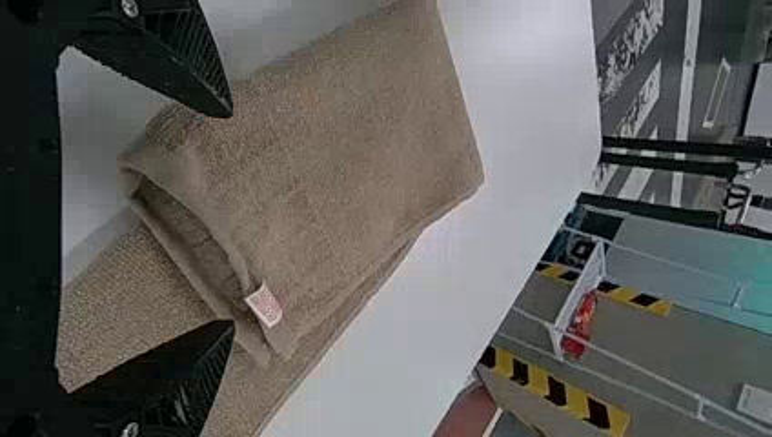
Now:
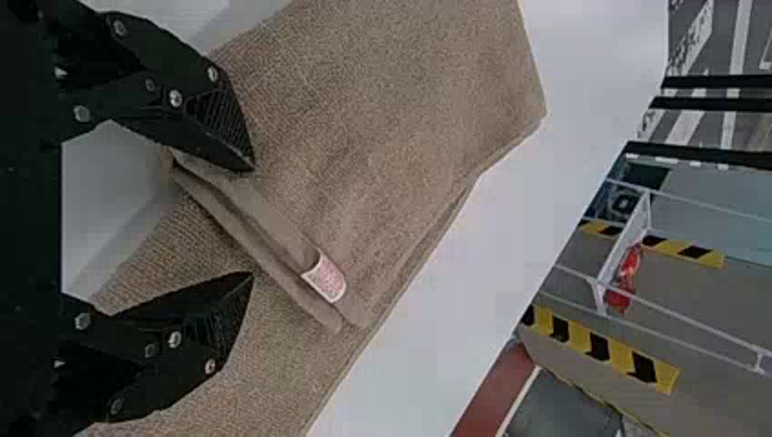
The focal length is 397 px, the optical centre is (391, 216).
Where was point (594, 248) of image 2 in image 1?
[551, 293]
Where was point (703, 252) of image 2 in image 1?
[653, 300]
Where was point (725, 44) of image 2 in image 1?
[672, 106]
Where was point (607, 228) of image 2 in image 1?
[565, 273]
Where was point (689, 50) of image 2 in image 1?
[640, 109]
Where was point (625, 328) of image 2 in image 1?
[581, 374]
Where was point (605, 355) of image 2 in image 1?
[562, 400]
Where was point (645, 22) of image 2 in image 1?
[580, 115]
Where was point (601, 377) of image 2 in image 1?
[559, 422]
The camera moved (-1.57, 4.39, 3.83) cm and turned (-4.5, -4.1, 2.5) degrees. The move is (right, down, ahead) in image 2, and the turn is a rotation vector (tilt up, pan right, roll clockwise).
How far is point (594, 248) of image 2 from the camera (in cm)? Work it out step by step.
Same point in image 1: (551, 293)
Lens distortion: small
With the camera's turn undone = (551, 293) rotated by (4.5, 4.1, -2.5) degrees = (586, 255)
Shift in x = 586 - 594 = -8 px, too small to triangulate
Depth ≈ 213.1 cm
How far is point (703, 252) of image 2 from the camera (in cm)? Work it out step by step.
Same point in image 1: (653, 300)
Lens distortion: small
With the camera's turn undone = (653, 300) rotated by (4.5, 4.1, -2.5) degrees = (695, 259)
Shift in x = 695 - 703 = -8 px, too small to triangulate
Depth ≈ 187.7 cm
